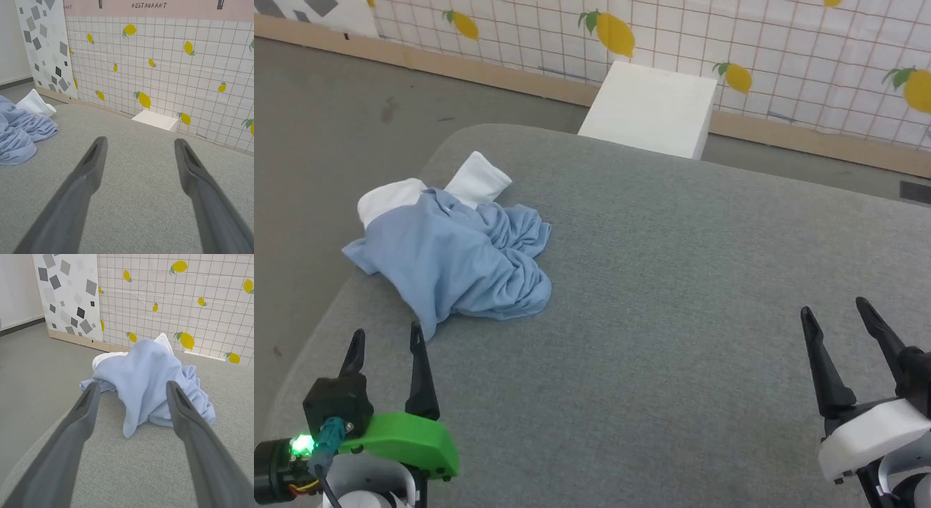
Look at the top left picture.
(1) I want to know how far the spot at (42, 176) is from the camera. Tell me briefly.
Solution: Estimated at 12.2 in.
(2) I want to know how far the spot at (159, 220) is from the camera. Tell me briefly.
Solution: Estimated at 9.3 in.
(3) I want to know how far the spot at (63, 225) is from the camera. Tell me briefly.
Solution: Estimated at 2.5 in.
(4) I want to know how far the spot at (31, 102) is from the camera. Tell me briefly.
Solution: Estimated at 17.9 in.
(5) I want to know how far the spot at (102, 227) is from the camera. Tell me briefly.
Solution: Estimated at 9.1 in.
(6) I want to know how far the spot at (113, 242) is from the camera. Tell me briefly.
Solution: Estimated at 8.4 in.
